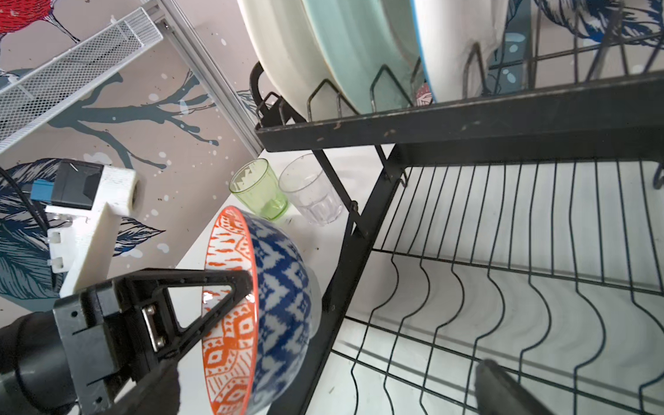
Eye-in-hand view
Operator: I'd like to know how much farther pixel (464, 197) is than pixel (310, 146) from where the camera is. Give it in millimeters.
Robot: Roughly 196 mm
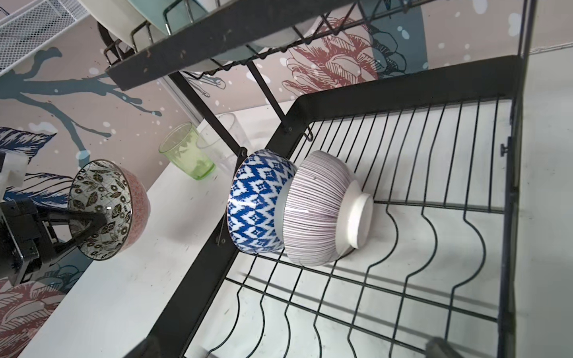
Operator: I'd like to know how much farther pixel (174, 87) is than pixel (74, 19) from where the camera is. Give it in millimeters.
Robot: Roughly 209 mm
